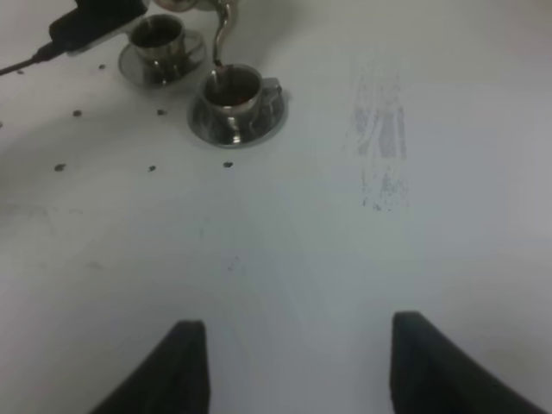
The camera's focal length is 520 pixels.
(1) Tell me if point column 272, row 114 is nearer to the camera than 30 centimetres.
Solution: No.
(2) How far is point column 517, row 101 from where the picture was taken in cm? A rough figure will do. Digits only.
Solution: 47
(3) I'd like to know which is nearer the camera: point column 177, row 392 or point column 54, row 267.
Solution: point column 177, row 392
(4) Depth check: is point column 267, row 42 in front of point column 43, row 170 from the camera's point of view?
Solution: No.
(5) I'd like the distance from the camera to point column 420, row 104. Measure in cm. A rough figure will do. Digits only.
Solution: 48
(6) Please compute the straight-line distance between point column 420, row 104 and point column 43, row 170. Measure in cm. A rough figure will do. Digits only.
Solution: 35
